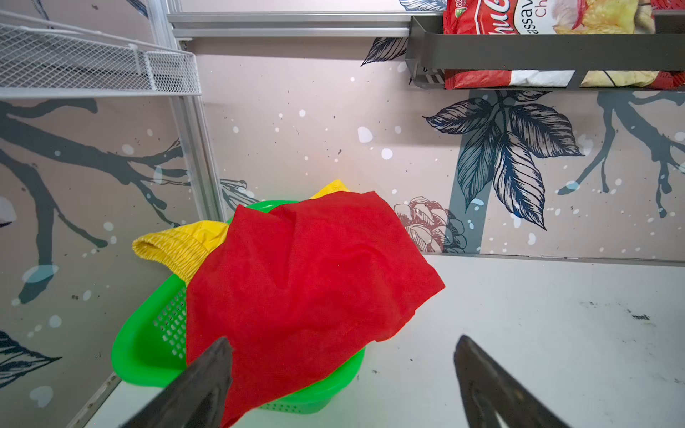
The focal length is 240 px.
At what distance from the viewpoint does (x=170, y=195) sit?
46.2 centimetres

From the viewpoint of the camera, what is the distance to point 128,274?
0.38 meters

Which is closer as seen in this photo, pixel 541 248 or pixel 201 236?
pixel 201 236

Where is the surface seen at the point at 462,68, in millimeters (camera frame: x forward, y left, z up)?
(304, -154, 166)

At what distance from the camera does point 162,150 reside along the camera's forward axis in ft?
1.45

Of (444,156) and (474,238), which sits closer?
(444,156)

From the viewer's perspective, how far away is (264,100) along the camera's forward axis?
48.5 centimetres

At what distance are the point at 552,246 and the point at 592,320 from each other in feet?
0.71

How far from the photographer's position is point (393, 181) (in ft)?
1.77

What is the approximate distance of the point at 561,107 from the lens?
1.525ft

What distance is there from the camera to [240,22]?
0.40 metres

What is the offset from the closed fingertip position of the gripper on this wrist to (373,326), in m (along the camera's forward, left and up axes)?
(0.156, -0.034, -0.064)

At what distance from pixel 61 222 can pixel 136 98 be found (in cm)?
20.5

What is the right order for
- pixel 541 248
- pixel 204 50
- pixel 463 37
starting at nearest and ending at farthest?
1. pixel 463 37
2. pixel 204 50
3. pixel 541 248

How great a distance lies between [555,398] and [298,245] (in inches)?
14.26

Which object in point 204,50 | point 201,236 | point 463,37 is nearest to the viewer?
point 463,37

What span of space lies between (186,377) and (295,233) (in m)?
0.26

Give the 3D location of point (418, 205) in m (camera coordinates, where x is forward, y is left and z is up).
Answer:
(0.555, -0.179, 0.007)

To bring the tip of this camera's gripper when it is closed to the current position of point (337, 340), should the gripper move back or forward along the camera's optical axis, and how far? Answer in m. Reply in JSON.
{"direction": "forward", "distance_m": 0.145}

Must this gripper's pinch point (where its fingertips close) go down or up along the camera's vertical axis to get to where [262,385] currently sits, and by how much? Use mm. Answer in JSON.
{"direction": "down", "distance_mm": 91}

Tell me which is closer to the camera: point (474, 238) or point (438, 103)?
point (438, 103)

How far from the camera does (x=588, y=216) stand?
1.771 feet

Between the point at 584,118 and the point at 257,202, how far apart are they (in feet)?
2.30

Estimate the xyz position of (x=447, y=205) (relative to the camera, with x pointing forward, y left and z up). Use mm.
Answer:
(552, -244, 7)

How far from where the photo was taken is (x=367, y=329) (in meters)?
0.25

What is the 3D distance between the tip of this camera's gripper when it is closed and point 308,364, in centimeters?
15.9

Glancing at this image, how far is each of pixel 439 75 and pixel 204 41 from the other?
424mm
